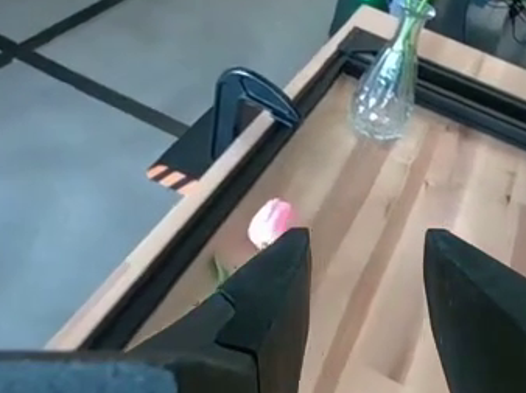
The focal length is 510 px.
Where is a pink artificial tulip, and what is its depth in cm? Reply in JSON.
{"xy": [270, 222], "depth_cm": 40.8}
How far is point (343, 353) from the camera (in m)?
0.37
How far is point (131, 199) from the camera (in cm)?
148.6
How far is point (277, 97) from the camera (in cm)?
50.1
